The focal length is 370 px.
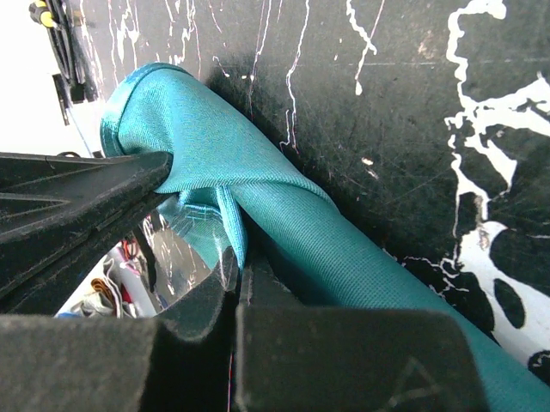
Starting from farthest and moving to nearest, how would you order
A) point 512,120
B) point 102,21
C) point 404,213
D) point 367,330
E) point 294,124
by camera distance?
point 102,21
point 294,124
point 404,213
point 512,120
point 367,330

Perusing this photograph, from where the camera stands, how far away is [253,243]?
0.413 ft

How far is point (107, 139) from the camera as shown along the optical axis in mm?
148

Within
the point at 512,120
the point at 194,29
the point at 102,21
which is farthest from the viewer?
the point at 102,21

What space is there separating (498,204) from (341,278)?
4.0cm

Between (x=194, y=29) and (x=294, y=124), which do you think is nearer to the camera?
(x=294, y=124)

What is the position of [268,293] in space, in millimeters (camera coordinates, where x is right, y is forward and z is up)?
(-2, 93, -22)

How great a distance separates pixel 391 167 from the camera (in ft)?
0.29

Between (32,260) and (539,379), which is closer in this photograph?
(539,379)

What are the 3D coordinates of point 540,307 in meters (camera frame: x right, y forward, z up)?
(0.049, 0.069, -0.019)

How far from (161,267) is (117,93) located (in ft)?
0.77

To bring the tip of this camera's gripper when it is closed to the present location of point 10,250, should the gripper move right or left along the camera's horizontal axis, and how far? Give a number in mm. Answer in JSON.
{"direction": "left", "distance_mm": 62}

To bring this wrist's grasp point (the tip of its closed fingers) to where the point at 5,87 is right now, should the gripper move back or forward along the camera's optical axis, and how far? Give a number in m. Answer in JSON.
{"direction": "forward", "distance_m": 0.387}

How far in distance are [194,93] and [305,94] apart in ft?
0.16

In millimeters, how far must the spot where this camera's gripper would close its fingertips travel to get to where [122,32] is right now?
175

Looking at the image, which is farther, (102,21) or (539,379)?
(102,21)

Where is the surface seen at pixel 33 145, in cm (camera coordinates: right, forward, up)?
(-41.0, 61.6, 10.3)

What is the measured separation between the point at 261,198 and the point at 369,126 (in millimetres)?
38

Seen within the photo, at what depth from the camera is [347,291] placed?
9.3 cm

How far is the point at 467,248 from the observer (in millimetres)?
78

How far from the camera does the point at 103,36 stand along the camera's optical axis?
273mm

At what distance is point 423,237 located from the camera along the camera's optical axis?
0.09 m

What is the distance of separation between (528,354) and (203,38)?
0.14 m

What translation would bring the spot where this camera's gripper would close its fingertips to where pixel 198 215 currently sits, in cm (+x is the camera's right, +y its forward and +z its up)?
(-1.9, 0.2, 1.5)

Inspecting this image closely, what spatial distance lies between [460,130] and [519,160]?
12 mm

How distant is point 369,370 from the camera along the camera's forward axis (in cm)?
3.0

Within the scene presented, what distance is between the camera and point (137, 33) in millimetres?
208
